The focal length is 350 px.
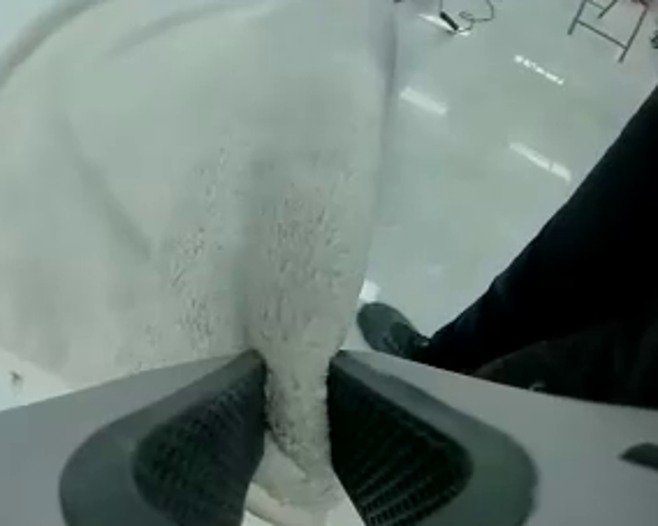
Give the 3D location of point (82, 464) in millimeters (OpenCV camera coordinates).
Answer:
(-41, 38, 51)

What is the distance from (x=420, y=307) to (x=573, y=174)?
0.934 m

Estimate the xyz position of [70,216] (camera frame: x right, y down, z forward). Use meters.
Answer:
(-0.129, -0.018, 0.148)

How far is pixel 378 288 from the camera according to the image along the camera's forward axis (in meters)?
1.015

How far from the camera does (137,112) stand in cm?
17.4

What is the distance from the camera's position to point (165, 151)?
16.7cm

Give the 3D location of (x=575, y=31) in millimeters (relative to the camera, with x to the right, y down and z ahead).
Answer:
(1665, -1394, 1725)

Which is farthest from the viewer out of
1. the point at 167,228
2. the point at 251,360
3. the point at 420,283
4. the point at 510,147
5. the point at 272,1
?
the point at 510,147

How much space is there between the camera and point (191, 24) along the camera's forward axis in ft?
0.680

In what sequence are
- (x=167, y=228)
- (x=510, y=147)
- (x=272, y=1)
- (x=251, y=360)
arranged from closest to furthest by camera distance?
(x=251, y=360) < (x=167, y=228) < (x=272, y=1) < (x=510, y=147)

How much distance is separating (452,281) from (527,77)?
1.197m

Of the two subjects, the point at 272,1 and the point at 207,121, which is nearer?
the point at 207,121

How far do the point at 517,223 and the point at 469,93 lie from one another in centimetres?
62.4

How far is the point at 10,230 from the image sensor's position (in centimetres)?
13.8

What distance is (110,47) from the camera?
191mm

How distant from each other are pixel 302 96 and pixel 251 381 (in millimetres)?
115

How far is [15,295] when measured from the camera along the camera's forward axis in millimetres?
130

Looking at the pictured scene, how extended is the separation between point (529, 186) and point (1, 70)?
4.839 feet

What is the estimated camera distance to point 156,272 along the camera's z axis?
148 millimetres

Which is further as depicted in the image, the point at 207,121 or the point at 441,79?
the point at 441,79

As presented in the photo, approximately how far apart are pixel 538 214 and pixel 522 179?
0.486 ft

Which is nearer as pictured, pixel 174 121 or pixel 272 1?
pixel 174 121

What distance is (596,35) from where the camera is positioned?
5.776 ft
